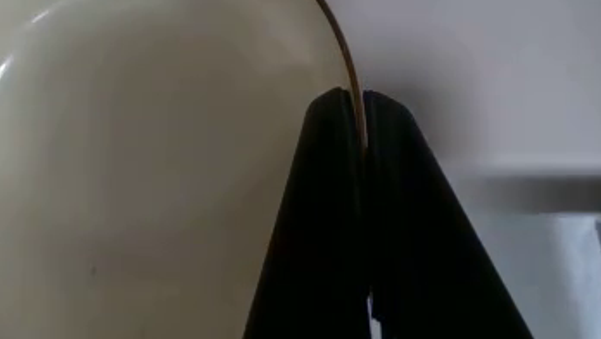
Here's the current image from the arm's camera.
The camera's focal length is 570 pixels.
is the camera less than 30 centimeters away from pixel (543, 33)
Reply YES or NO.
YES

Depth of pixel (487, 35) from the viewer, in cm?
18.6 centimeters

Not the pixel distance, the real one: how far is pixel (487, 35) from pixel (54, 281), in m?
0.156 meters

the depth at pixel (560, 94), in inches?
7.1 inches

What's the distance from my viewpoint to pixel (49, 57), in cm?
16.9 centimeters

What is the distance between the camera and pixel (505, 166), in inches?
7.1 inches

